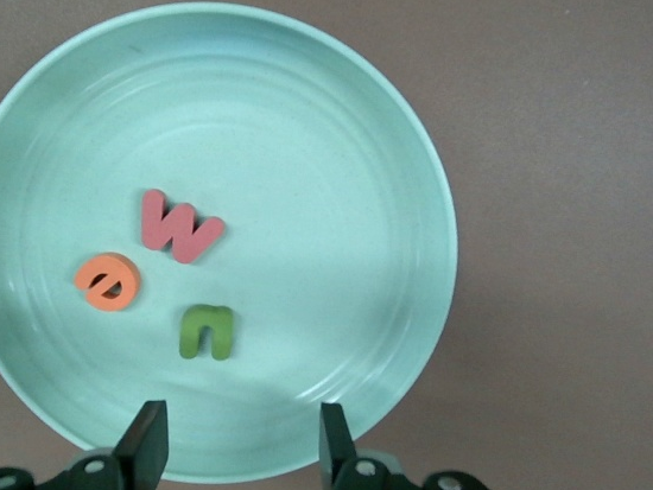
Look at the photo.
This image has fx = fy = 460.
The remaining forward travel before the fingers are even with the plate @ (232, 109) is 1.6 inches.
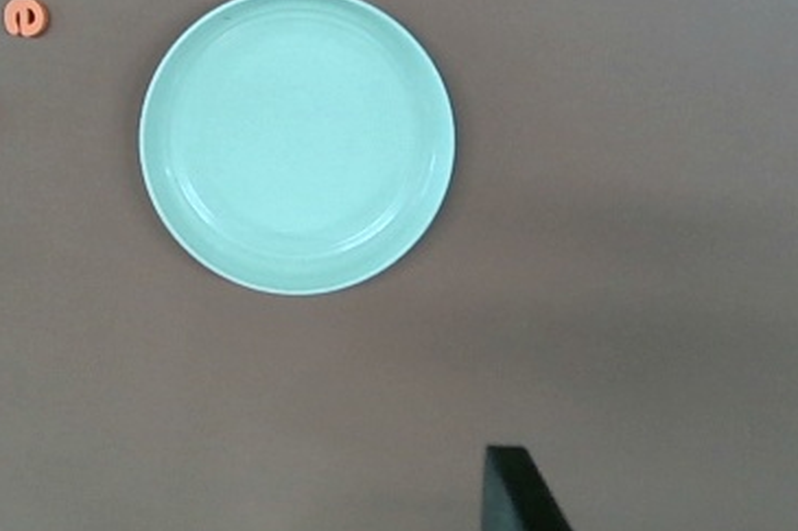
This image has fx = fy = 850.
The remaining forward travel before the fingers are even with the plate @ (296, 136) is 15.6 inches.
